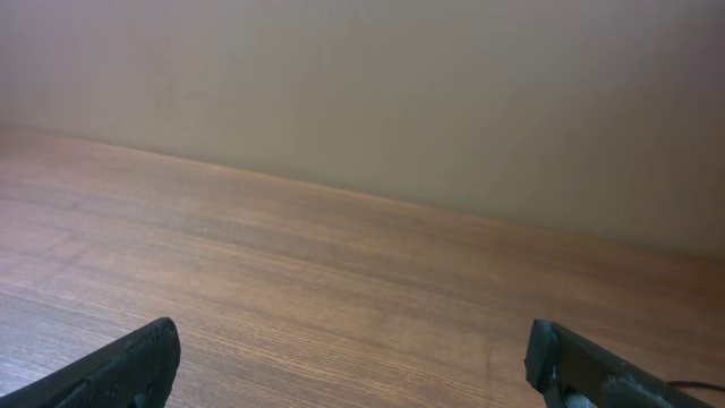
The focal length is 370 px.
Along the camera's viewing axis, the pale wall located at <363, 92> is 59.4 centimeters out.
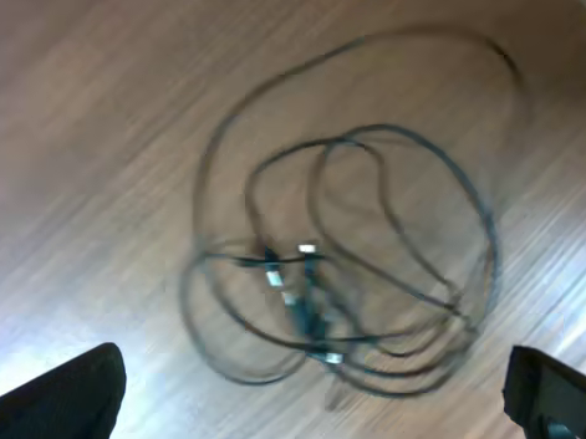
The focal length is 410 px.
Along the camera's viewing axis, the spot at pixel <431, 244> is 33.6 centimeters out.
